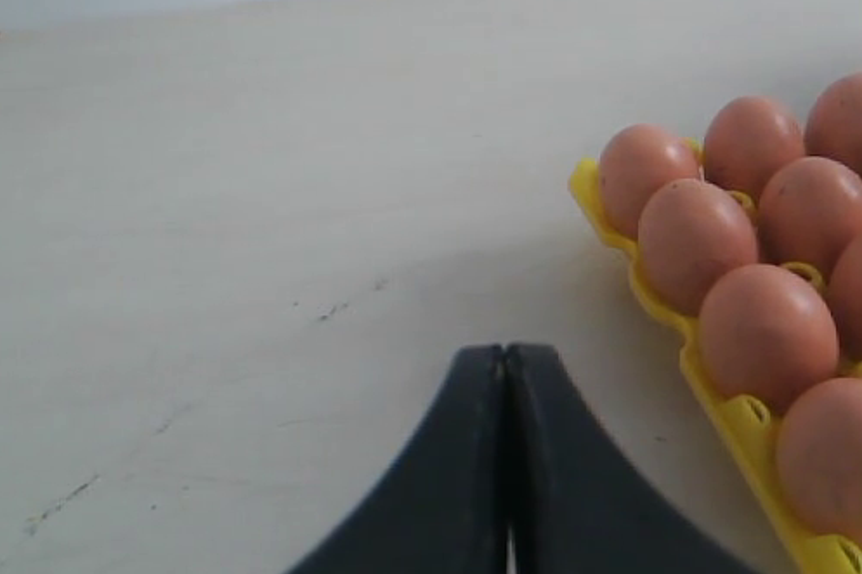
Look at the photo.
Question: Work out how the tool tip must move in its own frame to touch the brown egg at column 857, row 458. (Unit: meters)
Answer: 0.092m right / 0.073m down / 0.083m forward

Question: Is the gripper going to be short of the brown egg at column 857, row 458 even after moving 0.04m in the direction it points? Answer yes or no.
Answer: Yes

